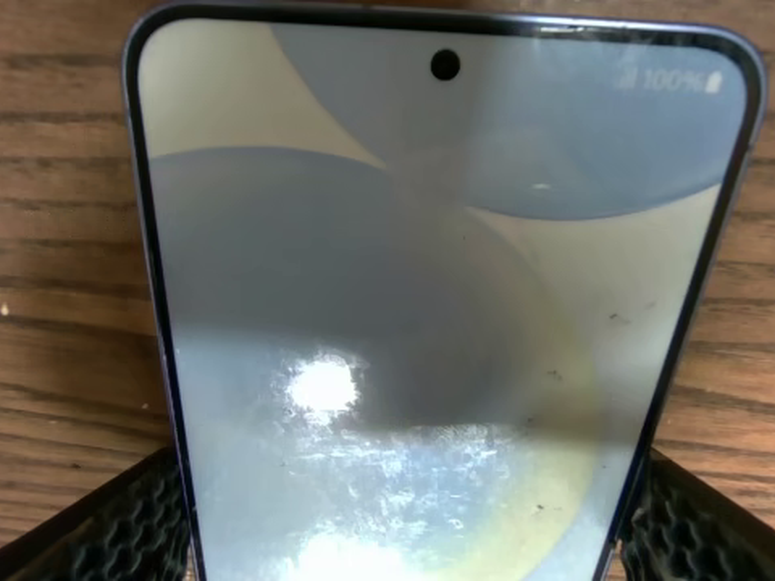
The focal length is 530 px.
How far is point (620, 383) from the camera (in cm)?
7.5
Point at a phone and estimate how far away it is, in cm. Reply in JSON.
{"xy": [438, 179], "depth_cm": 6.4}
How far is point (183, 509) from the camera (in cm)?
7.9
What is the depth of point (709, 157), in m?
0.06
